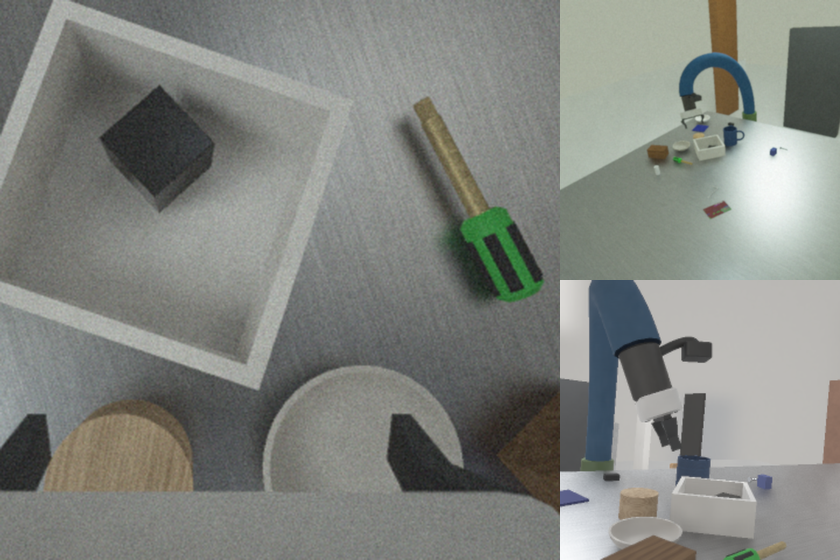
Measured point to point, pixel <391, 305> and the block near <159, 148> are 134 mm apart.
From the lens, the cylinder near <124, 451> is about 197 mm away.
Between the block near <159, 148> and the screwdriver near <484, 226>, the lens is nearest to the block.
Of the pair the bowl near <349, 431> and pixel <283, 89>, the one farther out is the bowl near <349, 431>.
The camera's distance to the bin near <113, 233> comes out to 237 mm.
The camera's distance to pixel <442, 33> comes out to 277 mm.
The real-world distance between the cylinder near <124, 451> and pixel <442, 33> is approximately 255 mm.
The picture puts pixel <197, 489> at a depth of 238 mm.
